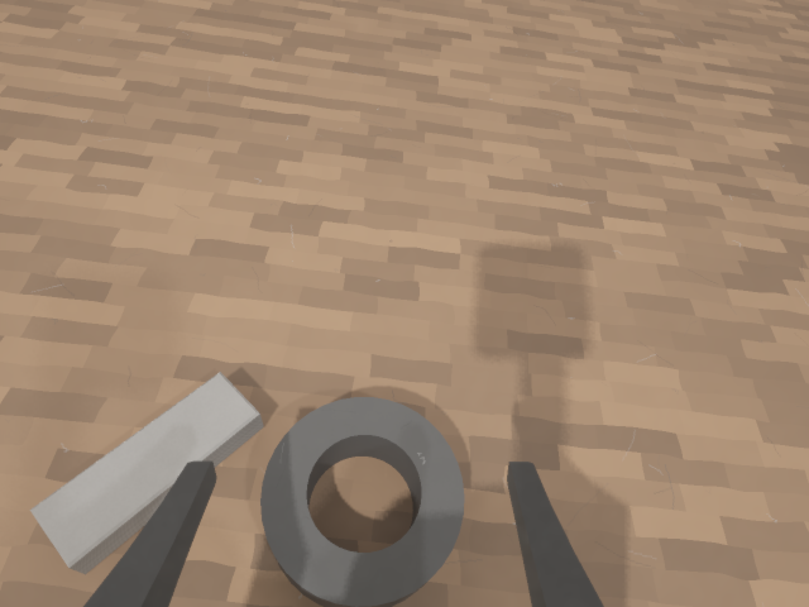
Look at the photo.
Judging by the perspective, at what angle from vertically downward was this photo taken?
about 36°
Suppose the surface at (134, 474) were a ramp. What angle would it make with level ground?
about 0°
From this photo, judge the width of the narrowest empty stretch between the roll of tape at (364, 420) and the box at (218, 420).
about 0.5 inches
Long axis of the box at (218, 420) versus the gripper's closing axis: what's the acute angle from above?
about 47°
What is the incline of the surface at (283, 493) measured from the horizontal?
about 0°
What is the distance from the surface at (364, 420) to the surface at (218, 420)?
about 1.8 inches
